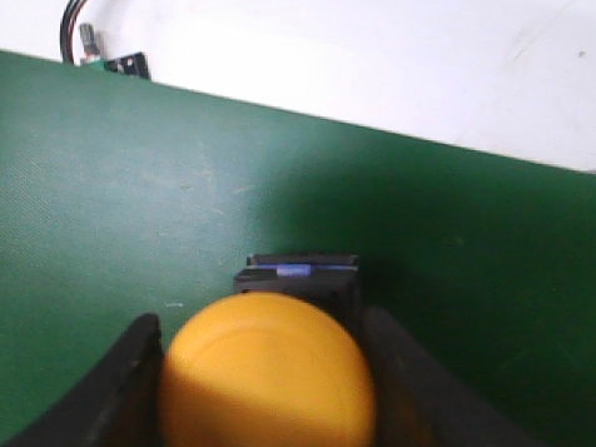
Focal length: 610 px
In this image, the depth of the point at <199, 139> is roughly 0.19 m.
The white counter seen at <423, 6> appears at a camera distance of 0.26 m.
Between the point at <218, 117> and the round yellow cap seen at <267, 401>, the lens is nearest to the round yellow cap seen at <267, 401>.
